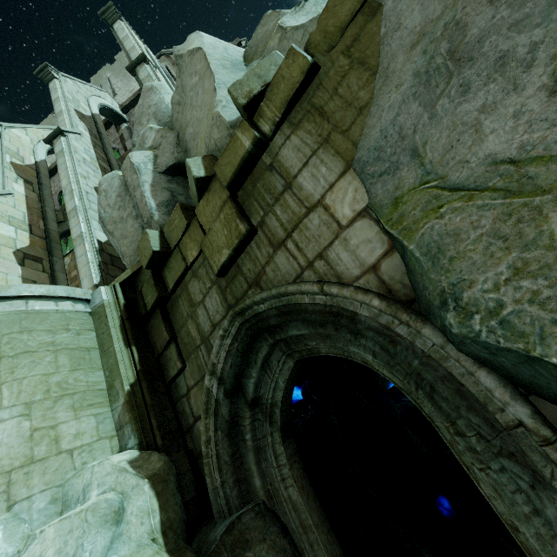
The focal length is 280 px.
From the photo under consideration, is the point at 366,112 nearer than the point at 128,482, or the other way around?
the point at 366,112

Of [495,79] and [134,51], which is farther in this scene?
[134,51]

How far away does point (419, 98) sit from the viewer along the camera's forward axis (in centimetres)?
238

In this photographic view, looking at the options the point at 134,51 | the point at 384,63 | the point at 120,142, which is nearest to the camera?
the point at 384,63

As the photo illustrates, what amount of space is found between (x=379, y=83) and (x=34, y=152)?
20602 millimetres

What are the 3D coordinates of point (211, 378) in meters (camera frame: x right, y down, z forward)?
(-1.03, 1.52, 4.25)

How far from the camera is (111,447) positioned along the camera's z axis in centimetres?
415

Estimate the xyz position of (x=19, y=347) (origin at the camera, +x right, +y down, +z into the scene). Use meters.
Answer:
(-3.88, 1.04, 4.17)

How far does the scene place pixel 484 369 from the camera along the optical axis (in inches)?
80.5

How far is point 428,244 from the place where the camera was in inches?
84.0

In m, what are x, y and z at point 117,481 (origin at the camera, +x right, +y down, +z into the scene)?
(-2.05, 2.58, 3.54)

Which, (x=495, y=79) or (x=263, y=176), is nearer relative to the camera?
(x=495, y=79)

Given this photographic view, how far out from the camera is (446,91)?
7.20ft

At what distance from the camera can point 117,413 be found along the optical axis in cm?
443

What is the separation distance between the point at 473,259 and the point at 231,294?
3.06m

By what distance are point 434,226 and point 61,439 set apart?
16.9 ft

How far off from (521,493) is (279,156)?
4.03 metres

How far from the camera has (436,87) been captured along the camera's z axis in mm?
2268

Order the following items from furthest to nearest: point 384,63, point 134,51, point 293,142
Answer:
point 134,51 → point 293,142 → point 384,63

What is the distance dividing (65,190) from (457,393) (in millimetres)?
12172

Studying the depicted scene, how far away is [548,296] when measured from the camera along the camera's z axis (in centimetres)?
151

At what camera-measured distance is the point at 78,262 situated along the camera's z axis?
8.17 m

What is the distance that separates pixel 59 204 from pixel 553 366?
26.8 meters
